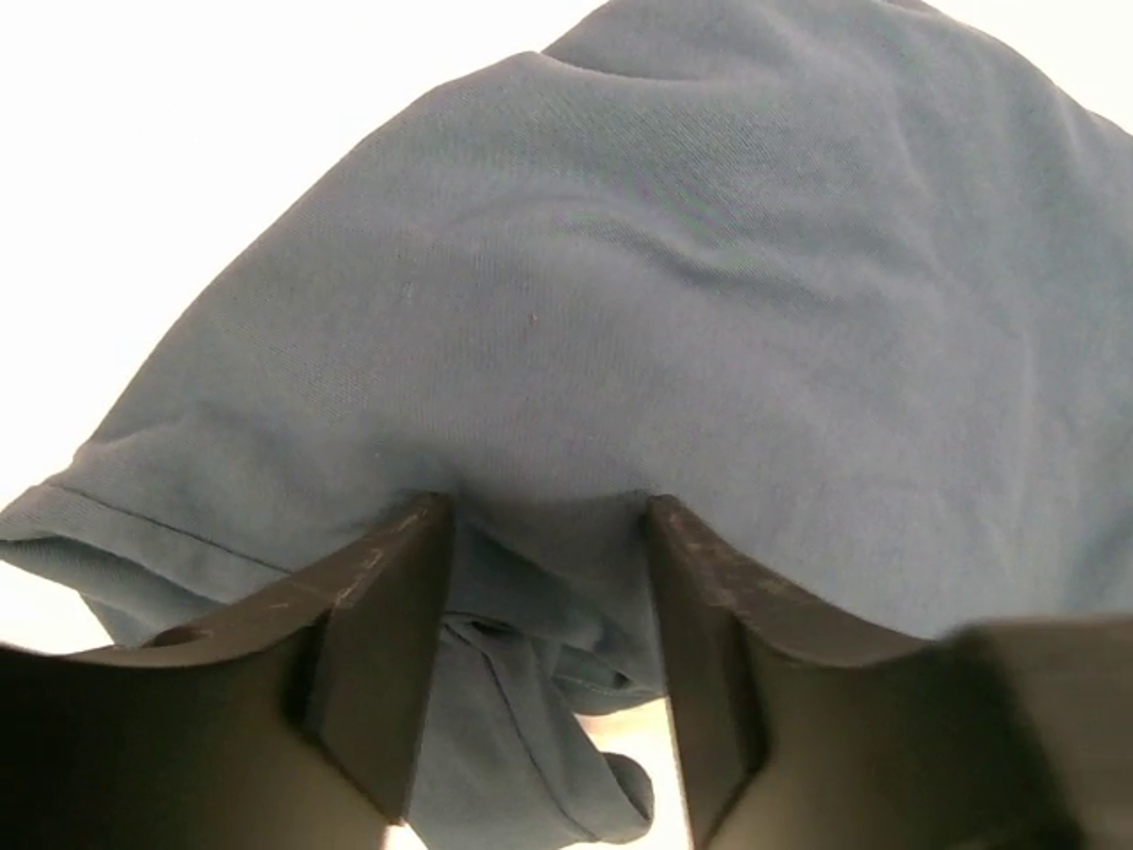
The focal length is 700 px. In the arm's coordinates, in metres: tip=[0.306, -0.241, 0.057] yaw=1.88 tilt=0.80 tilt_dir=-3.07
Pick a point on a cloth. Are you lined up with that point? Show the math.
Cloth: pixel (781, 264)
Where the gripper would land if lowered vertically: (540, 505)
Error right in the image ≈ 0.074 m
Error up in the image ≈ 0.057 m
Image right, in the arm's axes = (cos(yaw), sin(yaw)) = (cos(1.88), sin(1.88)) = (-0.304, 0.953)
Image up, in the arm's axes = (-sin(yaw), cos(yaw)) = (-0.953, -0.304)
Move = error right × image right + error up × image up = 0.074 × (-0.304, 0.953) + 0.057 × (-0.953, -0.304) = (-0.077, 0.053) m
Target = tip + move = (0.306, -0.241) + (-0.077, 0.053) = (0.229, -0.188) m
Length of the move = √((-0.077)² + 0.053²) = 0.093 m
Lined up (within 0.02 m)? 0.093 ≥ 0.02, so no
